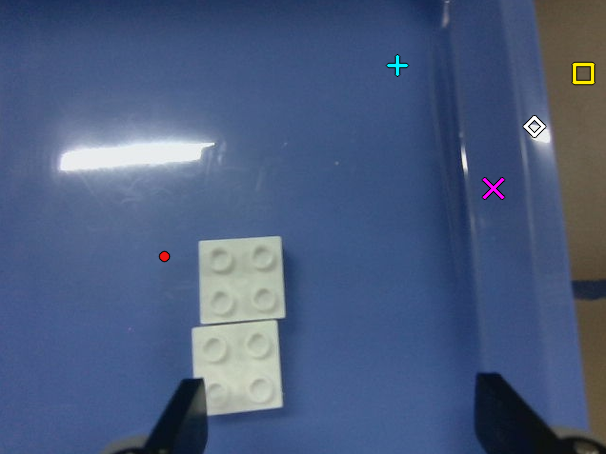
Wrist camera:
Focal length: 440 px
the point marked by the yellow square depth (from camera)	0.221 meters.
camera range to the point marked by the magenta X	0.191 meters.
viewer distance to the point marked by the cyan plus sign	0.212 meters.
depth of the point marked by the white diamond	0.179 meters.
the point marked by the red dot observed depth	0.188 meters.
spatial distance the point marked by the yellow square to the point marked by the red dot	0.221 meters.
